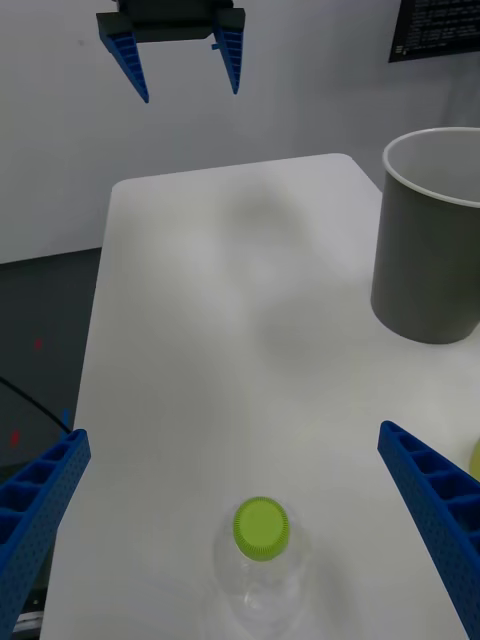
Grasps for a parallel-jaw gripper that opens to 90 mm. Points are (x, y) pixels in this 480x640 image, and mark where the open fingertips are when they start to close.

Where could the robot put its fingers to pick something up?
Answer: [[208, 531], [318, 543]]

